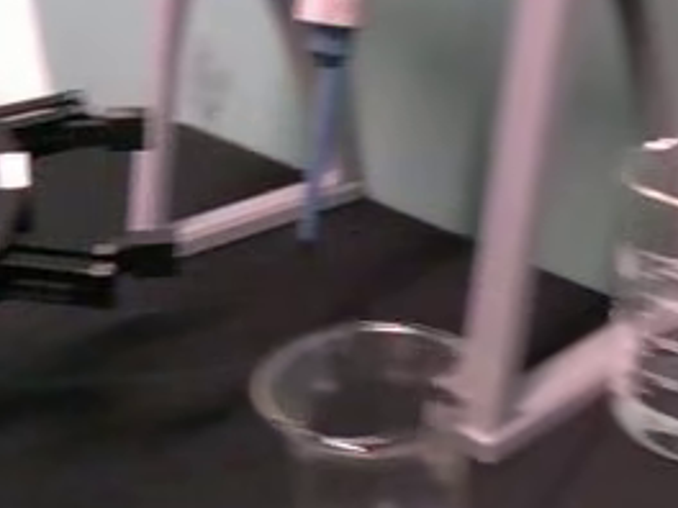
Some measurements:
Pixel (147, 339) lies at roughly 54.1 centimeters from the camera.
From the lens, pixel (663, 488) is about 39.3 centimeters away.
The distance from the camera to pixel (1, 506) is 42.0 centimeters.
